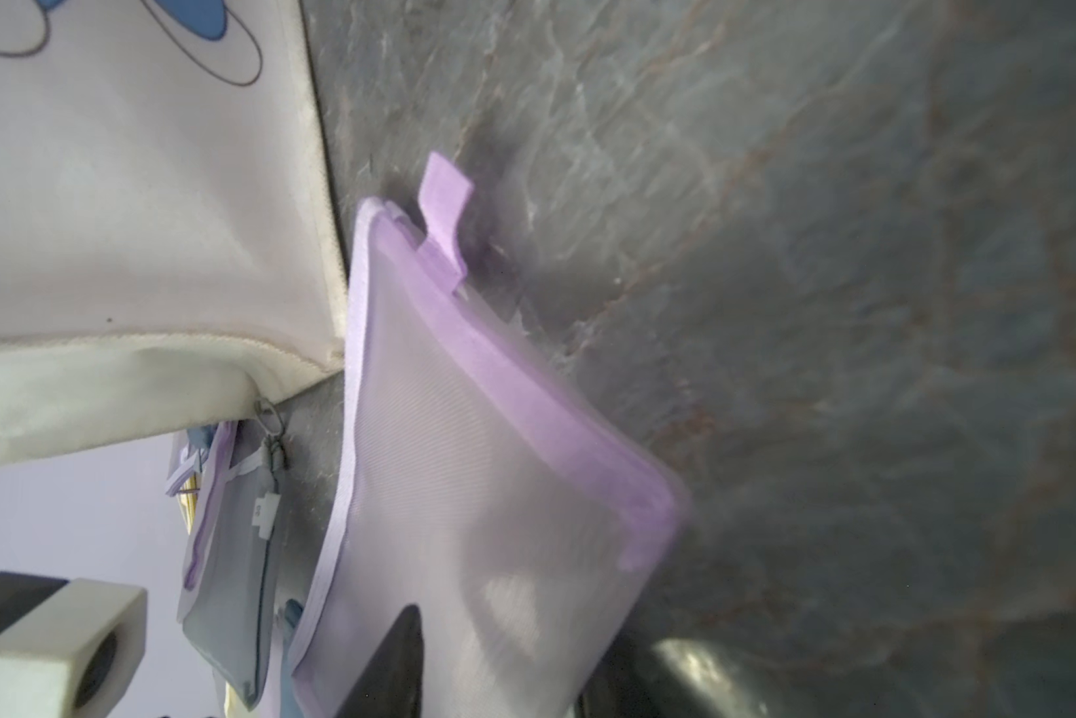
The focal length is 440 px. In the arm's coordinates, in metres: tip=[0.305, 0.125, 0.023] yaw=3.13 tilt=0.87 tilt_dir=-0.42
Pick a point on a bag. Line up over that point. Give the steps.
Bag: pixel (508, 517)
Spot straight below the gripper: (521, 618)
Error right in the image ~ -0.004 m
Error up in the image ~ 0.021 m
Image right, in the arm's axes = (cos(yaw), sin(yaw)) = (cos(3.13), sin(3.13)) = (-1.000, 0.012)
Image up, in the arm's axes = (-sin(yaw), cos(yaw)) = (-0.012, -1.000)
Move = error right * image right + error up * image up = -0.004 * (-1.000, 0.012) + 0.021 * (-0.012, -1.000) = (0.004, -0.021) m
Goal = tip + move = (0.305, 0.125) + (0.004, -0.021) = (0.309, 0.104) m
Distance to move = sqrt(0.004**2 + (-0.021)**2) = 0.021 m
Lined up before moving (within 0.02 m)? 0.021 >= 0.02, so no
